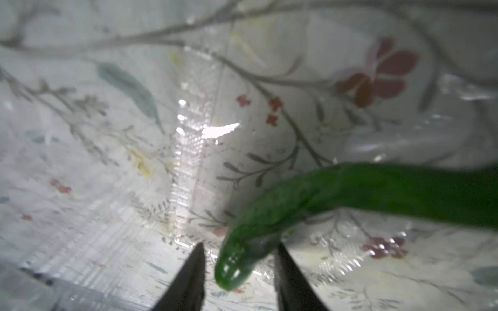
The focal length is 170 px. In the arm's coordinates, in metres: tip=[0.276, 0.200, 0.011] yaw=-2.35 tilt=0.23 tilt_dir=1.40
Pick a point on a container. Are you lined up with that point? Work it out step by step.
Container: at (188, 161)
Spot straight below the gripper: (242, 251)
Error right in the image ≈ -0.024 m
Error up in the image ≈ 0.051 m
Image right, in the arm's axes = (cos(yaw), sin(yaw)) = (cos(-2.35), sin(-2.35)) = (-0.703, -0.711)
Image up, in the arm's axes = (-sin(yaw), cos(yaw)) = (0.711, -0.703)
Move = error right × image right + error up × image up = -0.024 × (-0.703, -0.711) + 0.051 × (0.711, -0.703) = (0.053, -0.019) m
Goal = tip + move = (0.276, 0.200) + (0.053, -0.019) = (0.329, 0.181) m
Distance to move = √(0.053² + (-0.019)²) = 0.056 m
Lined up (within 0.02 m)? 0.056 ≥ 0.02, so no
